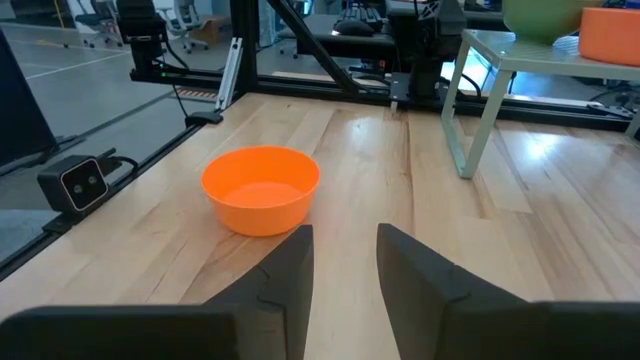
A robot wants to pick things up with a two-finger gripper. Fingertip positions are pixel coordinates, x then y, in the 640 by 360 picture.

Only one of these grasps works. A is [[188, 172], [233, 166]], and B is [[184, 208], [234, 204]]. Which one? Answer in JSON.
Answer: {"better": "B", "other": "misses"}

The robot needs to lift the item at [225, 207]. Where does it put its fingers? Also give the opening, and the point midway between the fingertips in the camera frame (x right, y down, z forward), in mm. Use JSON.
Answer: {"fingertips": [[287, 193], [337, 191]], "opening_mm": 55, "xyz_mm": [-5, 11, 353]}

